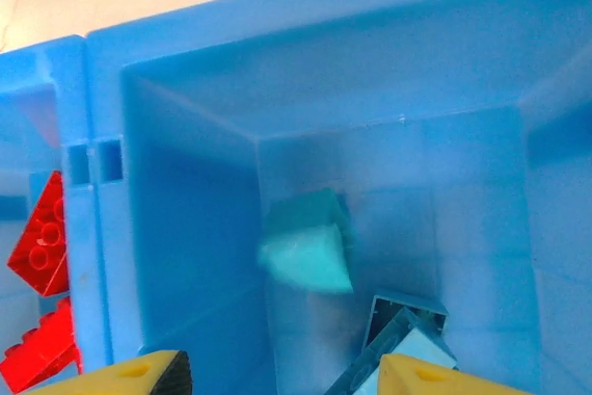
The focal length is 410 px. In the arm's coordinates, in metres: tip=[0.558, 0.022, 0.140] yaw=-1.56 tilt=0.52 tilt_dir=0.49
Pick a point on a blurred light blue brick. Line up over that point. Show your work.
Blurred light blue brick: pixel (306, 247)
Where the gripper would land: (338, 290)
Gap right in the picture ≈ -0.010 m
Gap up in the picture ≈ 0.023 m
Picture right, in the arm's axes = (cos(yaw), sin(yaw)) = (cos(-1.56), sin(-1.56)) = (0.011, -1.000)
Picture up, in the arm's axes = (-sin(yaw), cos(yaw)) = (1.000, 0.011)
Move = gap right * picture right + gap up * picture up = -0.010 * (0.011, -1.000) + 0.023 * (1.000, 0.011) = (0.023, 0.010) m
Goal = tip + move = (0.558, 0.022) + (0.023, 0.010) = (0.581, 0.032) m
Length of the move = sqrt(0.023^2 + 0.010^2) = 0.025 m
Lined up before the move (within 0.02 m)? 0.025 >= 0.02, so no
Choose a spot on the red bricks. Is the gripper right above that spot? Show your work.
Red bricks: pixel (43, 245)
Where the gripper would land: (338, 290)
Gap right in the picture ≈ -0.160 m
Gap up in the picture ≈ 0.020 m
Picture right, in the arm's axes = (cos(yaw), sin(yaw)) = (cos(-1.56), sin(-1.56)) = (0.011, -1.000)
Picture up, in the arm's axes = (-sin(yaw), cos(yaw)) = (1.000, 0.011)
Move = gap right * picture right + gap up * picture up = -0.160 * (0.011, -1.000) + 0.020 * (1.000, 0.011) = (0.018, 0.160) m
Goal = tip + move = (0.558, 0.022) + (0.018, 0.160) = (0.576, 0.182) m
Length of the move = sqrt(0.018^2 + 0.160^2) = 0.161 m
Lined up (within 0.02 m)? 0.161 >= 0.02, so no
